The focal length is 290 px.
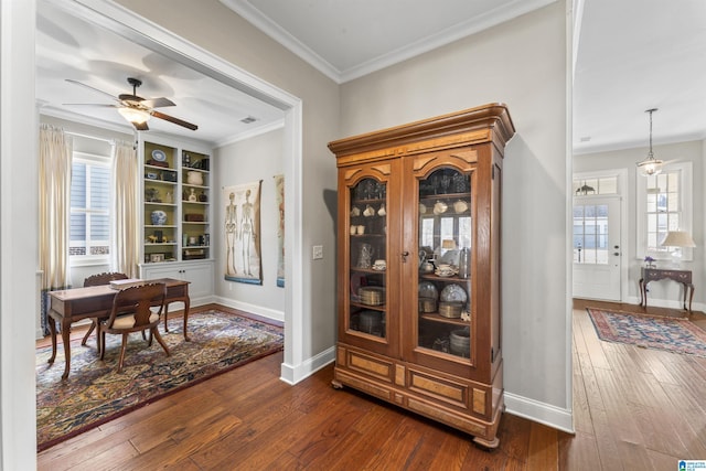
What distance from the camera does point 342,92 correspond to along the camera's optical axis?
310 centimetres

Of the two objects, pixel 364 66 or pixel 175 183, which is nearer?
pixel 364 66

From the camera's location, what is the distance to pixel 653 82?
10.7 feet

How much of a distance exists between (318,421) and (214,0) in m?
2.96

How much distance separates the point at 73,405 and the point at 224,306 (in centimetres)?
312

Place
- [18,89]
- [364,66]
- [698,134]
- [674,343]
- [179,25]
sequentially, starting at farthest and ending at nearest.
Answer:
[698,134] > [674,343] > [364,66] > [179,25] > [18,89]

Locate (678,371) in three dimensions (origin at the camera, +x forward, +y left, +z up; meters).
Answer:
(2.77, -3.08, -1.28)

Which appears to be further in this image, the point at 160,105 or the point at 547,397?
the point at 160,105

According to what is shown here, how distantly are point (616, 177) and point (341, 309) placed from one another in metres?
6.15

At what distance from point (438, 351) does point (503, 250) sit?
883mm

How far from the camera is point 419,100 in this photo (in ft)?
8.49

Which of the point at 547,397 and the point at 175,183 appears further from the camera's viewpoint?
the point at 175,183

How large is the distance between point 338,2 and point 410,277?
6.69ft

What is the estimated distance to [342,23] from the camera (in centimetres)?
232

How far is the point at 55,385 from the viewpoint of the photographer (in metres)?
2.53

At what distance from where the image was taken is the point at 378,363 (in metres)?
2.24

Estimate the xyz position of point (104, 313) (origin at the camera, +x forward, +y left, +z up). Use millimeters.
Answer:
(2791, 2362, -744)

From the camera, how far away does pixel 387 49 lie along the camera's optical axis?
2.63 meters

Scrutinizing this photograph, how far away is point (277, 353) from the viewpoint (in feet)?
10.6

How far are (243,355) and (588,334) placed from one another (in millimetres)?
4266

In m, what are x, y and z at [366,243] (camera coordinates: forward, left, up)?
(2.41, -0.11, -0.06)

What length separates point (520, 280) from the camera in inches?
84.3

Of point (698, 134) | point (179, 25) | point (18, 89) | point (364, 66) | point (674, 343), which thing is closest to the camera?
point (18, 89)
